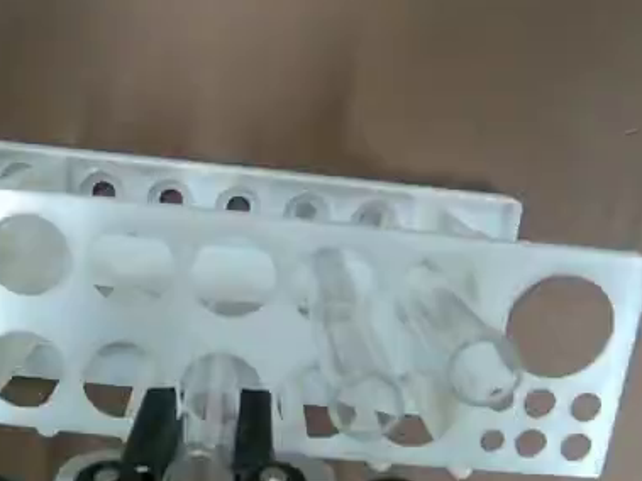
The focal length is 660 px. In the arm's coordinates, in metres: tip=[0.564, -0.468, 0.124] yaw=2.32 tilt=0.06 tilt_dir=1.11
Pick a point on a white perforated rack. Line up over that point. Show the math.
White perforated rack: pixel (158, 329)
Going straight down, the gripper lands at: (210, 425)
Gap right in the picture ≈ -0.015 m
Gap up in the picture ≈ 0.014 m
Picture right, in the arm's axes = (cos(yaw), sin(yaw)) = (cos(2.32), sin(2.32)) = (-0.681, 0.732)
Picture up, in the arm's axes = (-sin(yaw), cos(yaw)) = (-0.732, -0.681)
Move = gap right × picture right + gap up × picture up = -0.015 × (-0.681, 0.732) + 0.014 × (-0.732, -0.681) = (0.000, -0.021) m
New position = tip + move = (0.564, -0.468) + (0.000, -0.021) = (0.564, -0.489) m
Length of the move = √(0.000² + (-0.021)²) = 0.021 m
Lined up before moving (within 0.02 m)? 0.021 ≥ 0.02, so no
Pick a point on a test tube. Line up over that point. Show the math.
Test tube: pixel (365, 390)
Going straight down, the gripper lands at: (210, 425)
Gap right in the picture ≈ 0.040 m
Gap up in the picture ≈ 0.000 m
Picture right, in the arm's axes = (cos(yaw), sin(yaw)) = (cos(2.32), sin(2.32)) = (-0.681, 0.732)
Picture up, in the arm's axes = (-sin(yaw), cos(yaw)) = (-0.732, -0.681)
Move = gap right × picture right + gap up × picture up = 0.040 × (-0.681, 0.732) + 0.000 × (-0.732, -0.681) = (-0.027, 0.029) m
New position = tip + move = (0.564, -0.468) + (-0.027, 0.029) = (0.537, -0.439) m
Length of the move = √((-0.027)² + 0.029²) = 0.040 m
Lined up before moving (within 0.02 m)? 0.040 ≥ 0.02, so no
